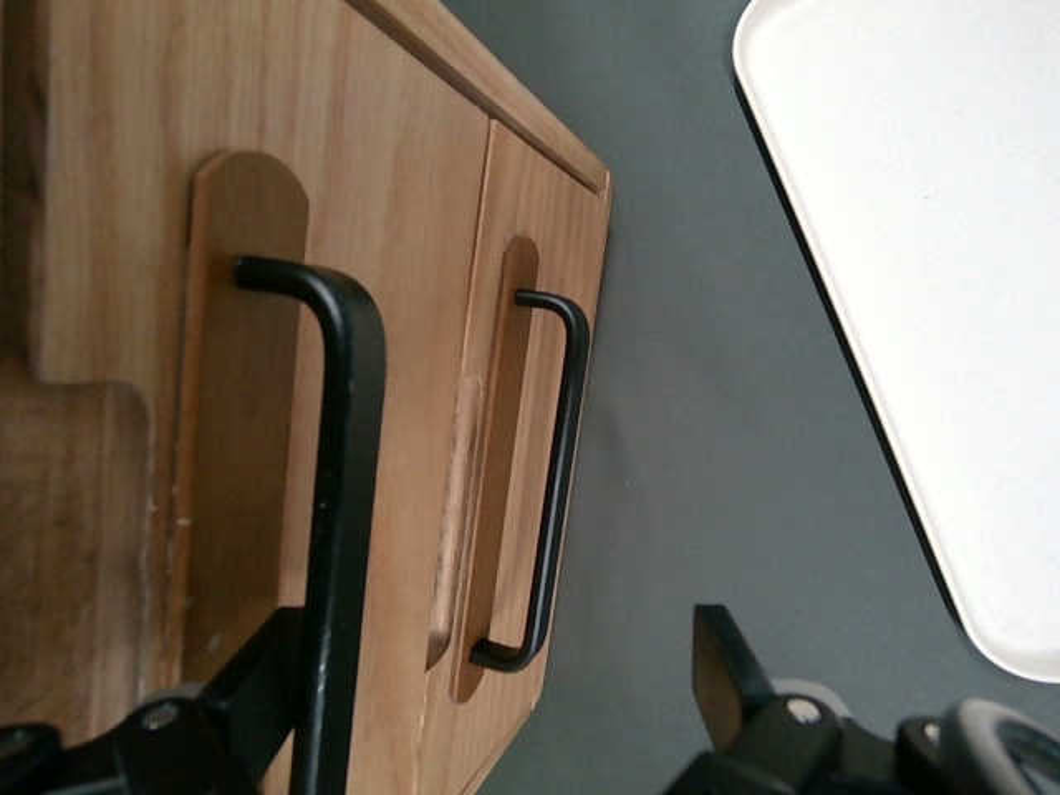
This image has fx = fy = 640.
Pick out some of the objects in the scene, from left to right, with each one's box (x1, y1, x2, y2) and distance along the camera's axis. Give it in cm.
1. wooden cabinet: [0, 0, 610, 793]; 19.5 cm
2. white tray: [734, 0, 1060, 682]; 32.9 cm

